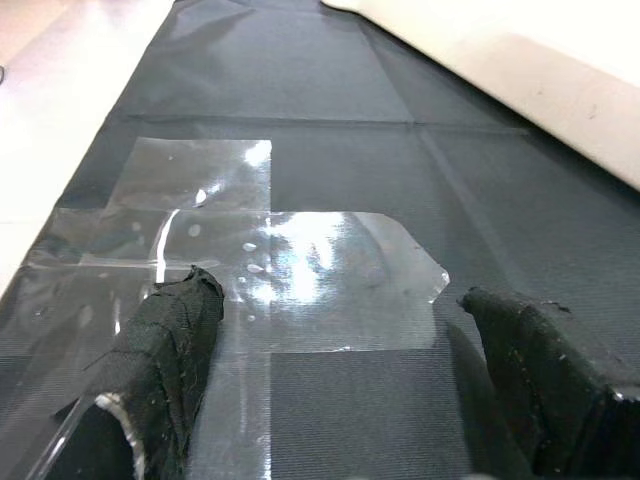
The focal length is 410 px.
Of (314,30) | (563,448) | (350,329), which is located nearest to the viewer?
(563,448)

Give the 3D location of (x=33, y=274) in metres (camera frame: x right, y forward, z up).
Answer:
(-0.085, 0.118, -0.010)

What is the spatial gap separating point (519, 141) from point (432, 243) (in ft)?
0.328

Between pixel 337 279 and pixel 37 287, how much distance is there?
87 mm

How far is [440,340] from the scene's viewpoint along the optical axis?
0.368 ft

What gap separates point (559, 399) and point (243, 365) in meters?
0.069

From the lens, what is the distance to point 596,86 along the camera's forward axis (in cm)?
17.7

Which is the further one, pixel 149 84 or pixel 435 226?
pixel 149 84

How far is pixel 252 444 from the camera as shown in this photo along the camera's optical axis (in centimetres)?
8.8

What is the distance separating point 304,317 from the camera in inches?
4.50

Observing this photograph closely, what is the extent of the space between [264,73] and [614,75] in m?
0.176

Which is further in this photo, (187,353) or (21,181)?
(21,181)

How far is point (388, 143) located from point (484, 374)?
0.392 feet

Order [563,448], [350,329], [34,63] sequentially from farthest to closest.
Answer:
[34,63] > [350,329] > [563,448]

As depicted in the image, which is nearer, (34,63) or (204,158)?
(204,158)

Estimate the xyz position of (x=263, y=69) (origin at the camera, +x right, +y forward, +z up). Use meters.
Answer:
(-0.037, 0.244, 0.104)

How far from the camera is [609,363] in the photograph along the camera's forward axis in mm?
62

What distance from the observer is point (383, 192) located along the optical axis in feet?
0.537

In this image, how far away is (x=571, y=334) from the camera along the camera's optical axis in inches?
2.70

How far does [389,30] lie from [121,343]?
0.315 metres

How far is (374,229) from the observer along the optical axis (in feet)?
0.476

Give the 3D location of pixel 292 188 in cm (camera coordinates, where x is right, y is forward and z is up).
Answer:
(-1.2, 16.0, 2.1)

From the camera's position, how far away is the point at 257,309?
114 mm
